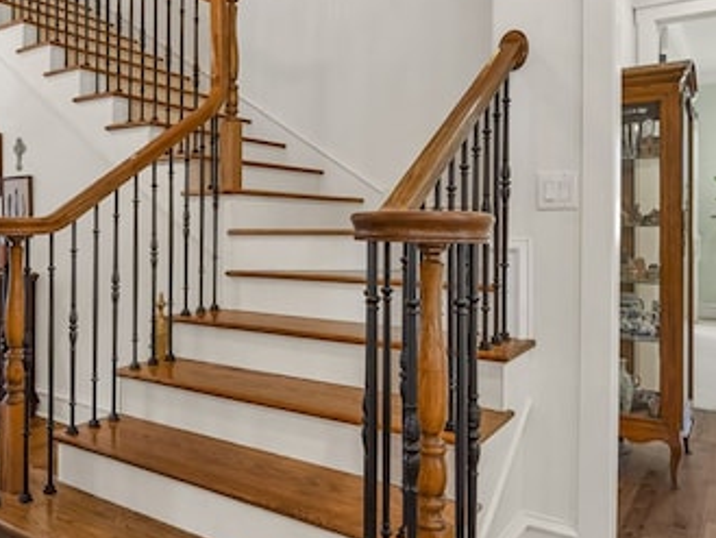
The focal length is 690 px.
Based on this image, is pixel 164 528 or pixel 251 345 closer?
pixel 164 528

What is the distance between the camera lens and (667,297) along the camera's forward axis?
3175 millimetres

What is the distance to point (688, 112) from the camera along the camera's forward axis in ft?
12.1

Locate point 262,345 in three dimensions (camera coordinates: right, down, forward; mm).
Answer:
(-370, 284, 2595)

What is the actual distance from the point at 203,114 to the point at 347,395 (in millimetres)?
1412

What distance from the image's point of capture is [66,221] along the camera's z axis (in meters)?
2.18

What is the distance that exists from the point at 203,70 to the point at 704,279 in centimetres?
659

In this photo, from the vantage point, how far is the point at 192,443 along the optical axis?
2.31 meters

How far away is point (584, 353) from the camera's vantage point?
2.30m

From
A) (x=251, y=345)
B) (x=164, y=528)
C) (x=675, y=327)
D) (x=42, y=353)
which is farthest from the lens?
(x=42, y=353)

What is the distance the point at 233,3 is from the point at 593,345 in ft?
7.13

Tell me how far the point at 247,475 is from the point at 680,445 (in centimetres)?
199

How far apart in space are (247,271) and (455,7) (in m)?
1.76

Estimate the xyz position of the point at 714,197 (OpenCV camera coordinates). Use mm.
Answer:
(3954, -845, 8512)

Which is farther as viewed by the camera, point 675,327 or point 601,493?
point 675,327

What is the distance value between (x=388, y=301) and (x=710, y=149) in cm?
831

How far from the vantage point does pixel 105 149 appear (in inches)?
137

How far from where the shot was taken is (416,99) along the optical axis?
3.76m

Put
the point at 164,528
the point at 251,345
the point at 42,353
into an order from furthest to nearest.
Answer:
1. the point at 42,353
2. the point at 251,345
3. the point at 164,528

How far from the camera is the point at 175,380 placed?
242 cm

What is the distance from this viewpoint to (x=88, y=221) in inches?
140

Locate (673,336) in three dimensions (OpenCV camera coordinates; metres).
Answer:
(1.28, 0.27, 3.15)
